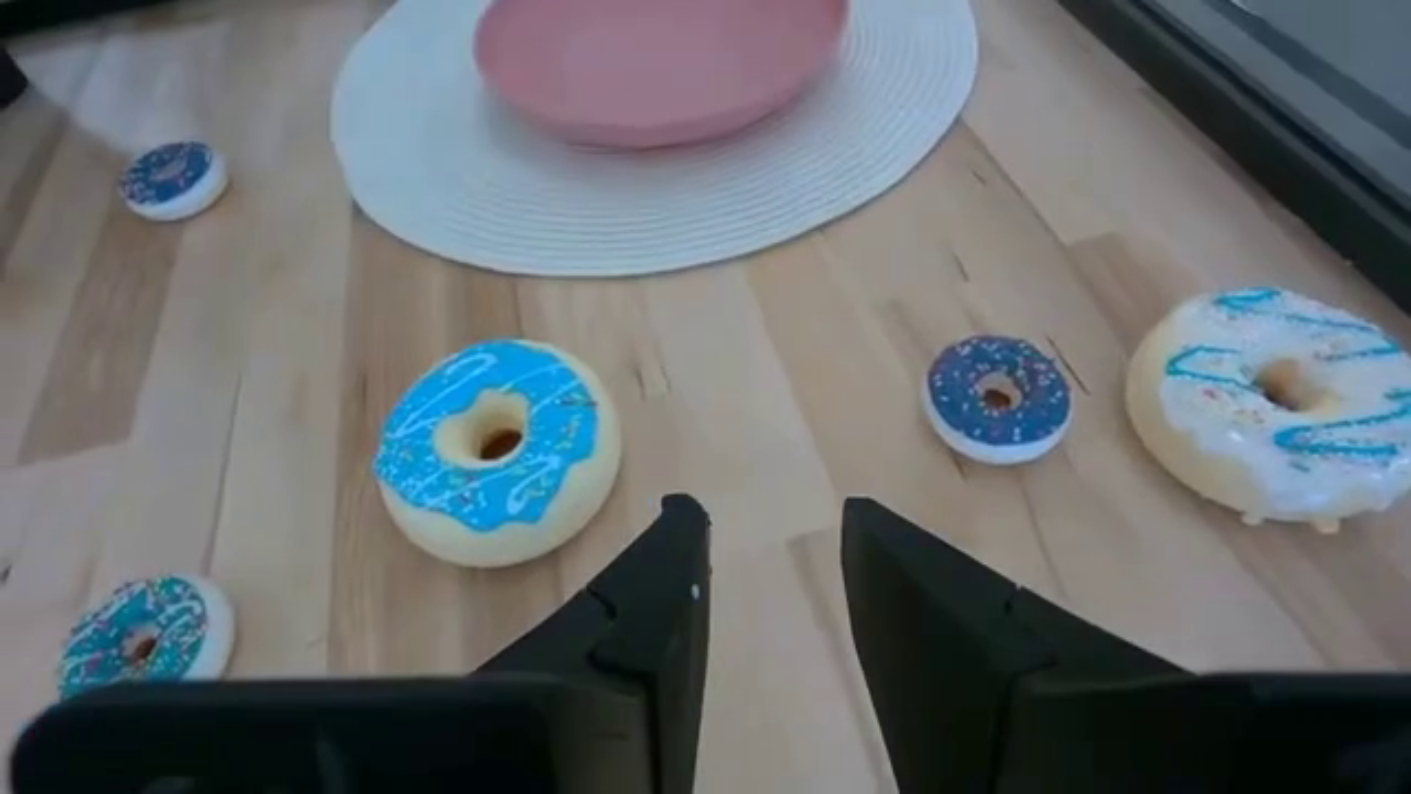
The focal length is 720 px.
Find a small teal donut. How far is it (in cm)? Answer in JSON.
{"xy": [155, 609], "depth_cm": 22.6}
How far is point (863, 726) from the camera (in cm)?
20.4
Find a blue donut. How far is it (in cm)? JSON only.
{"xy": [492, 495], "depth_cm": 22.3}
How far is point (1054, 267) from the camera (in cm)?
29.2
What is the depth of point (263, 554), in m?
0.253
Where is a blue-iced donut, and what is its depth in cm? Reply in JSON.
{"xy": [997, 398], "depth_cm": 24.5}
